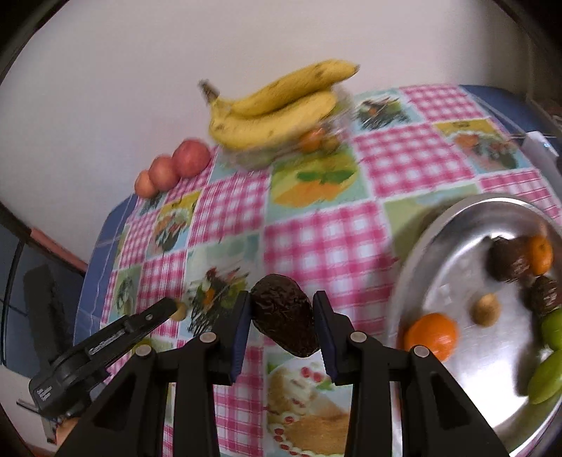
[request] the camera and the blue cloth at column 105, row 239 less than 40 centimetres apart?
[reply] No
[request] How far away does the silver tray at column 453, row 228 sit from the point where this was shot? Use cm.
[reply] 13.1 centimetres
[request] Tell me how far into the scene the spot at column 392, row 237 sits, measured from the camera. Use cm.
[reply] 17.2 centimetres
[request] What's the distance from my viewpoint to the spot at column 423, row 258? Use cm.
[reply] 13.1 centimetres
